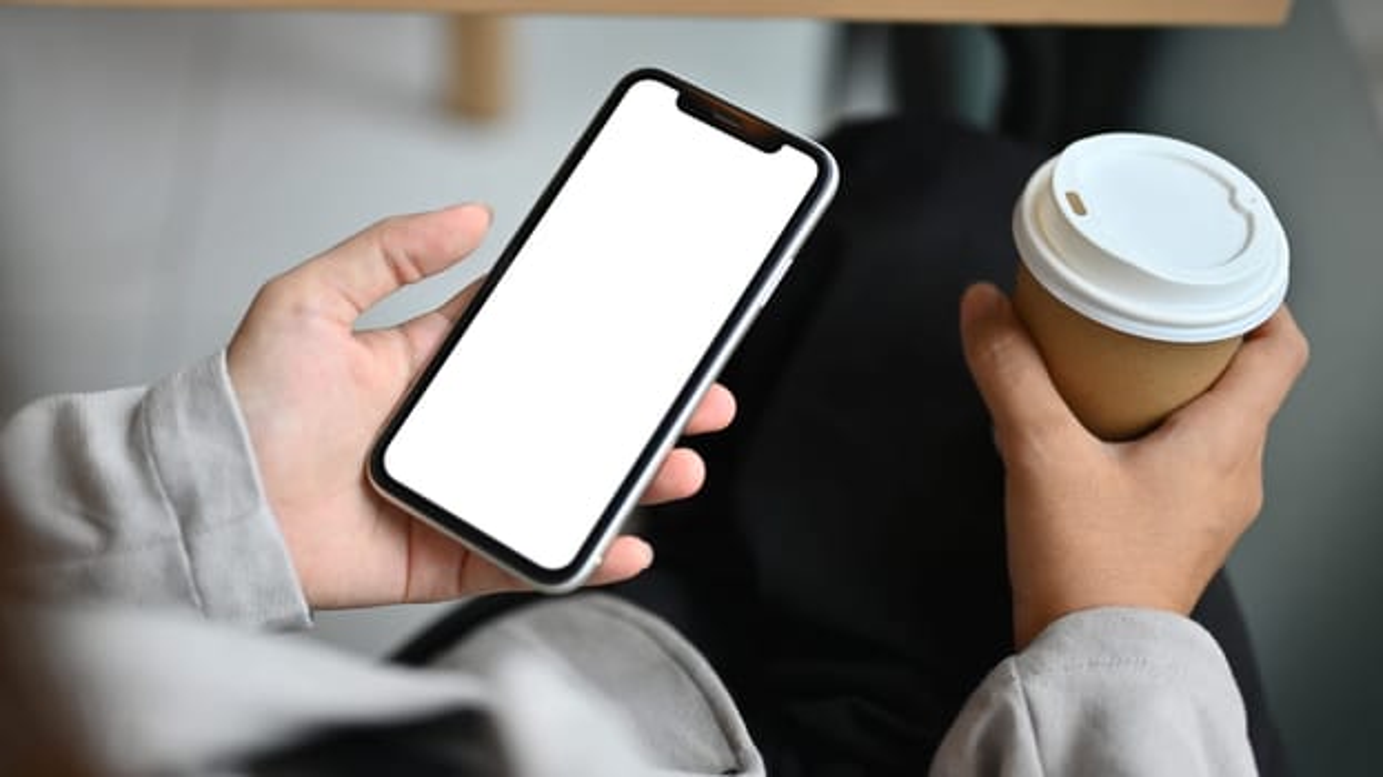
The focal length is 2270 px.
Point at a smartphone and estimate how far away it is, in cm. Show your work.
Position in the image: (600, 329)
Opposite edges: (458, 538), (751, 116)
Span in pixels = √((751 − 458)² + (538 − 116)²) = 514 px
Actual span ≈ 14.8 cm
Depth = focal length × actual span / span in pixels = 2270 × 14.8 / 514 = 65.4 cm
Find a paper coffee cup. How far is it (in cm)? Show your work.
Position in the image: (1142, 274)
Opposite edges: (1108, 438), (1168, 138)
Span in pixels = √((1168 − 1108)² + (438 − 138)²) = 306 px
Actual span ≈ 8.3 cm
Depth = focal length × actual span / span in pixels = 2270 × 8.3 / 306 = 61.6 cm
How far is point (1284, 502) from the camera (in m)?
0.751
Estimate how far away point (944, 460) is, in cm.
70.6
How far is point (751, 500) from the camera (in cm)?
71.5
